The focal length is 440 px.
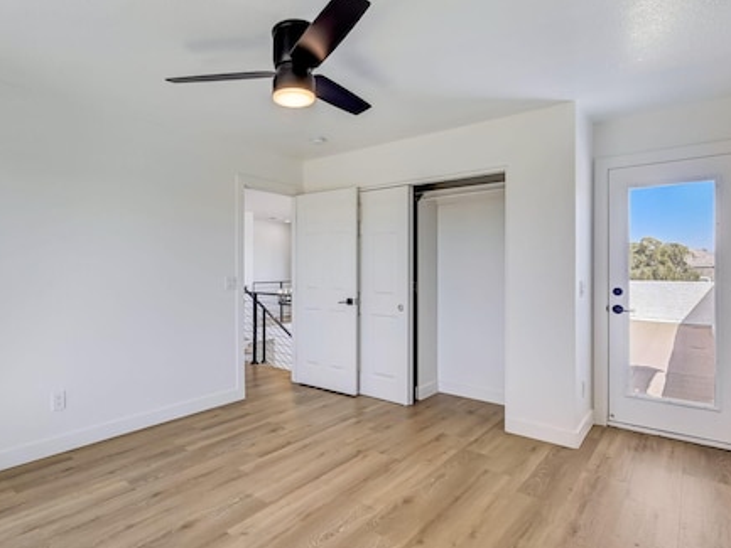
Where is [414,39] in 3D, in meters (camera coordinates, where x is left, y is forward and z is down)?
(-0.24, 2.38, -1.25)

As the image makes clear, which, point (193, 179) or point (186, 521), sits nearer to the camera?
point (186, 521)

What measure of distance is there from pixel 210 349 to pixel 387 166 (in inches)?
96.5

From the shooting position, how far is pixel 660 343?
3.71 meters

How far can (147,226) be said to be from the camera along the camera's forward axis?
341 cm

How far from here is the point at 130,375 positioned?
3294 millimetres

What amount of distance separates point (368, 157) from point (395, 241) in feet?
3.01

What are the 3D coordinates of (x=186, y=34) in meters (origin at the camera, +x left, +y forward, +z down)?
(0.94, 2.17, -1.25)

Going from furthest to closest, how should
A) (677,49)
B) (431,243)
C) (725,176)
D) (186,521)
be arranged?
(431,243) > (725,176) > (677,49) > (186,521)

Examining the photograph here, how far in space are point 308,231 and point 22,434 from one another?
10.1 feet

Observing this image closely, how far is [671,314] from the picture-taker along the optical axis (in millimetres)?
3669

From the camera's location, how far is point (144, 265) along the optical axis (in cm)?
339

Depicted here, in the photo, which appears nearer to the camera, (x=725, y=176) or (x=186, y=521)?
(x=186, y=521)

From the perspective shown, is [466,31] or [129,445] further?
[129,445]

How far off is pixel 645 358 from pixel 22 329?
4.61 metres

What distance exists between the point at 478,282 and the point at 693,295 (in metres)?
1.59

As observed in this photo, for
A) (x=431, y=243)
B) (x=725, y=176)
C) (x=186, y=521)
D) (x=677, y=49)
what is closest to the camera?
(x=186, y=521)

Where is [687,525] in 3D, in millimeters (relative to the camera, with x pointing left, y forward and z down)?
(-1616, 2494, 1284)

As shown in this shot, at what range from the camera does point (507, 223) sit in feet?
12.0

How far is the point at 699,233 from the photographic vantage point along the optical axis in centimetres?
359

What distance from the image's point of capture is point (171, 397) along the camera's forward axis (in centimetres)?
359

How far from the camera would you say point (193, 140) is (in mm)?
3729

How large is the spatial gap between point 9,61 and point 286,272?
1064cm
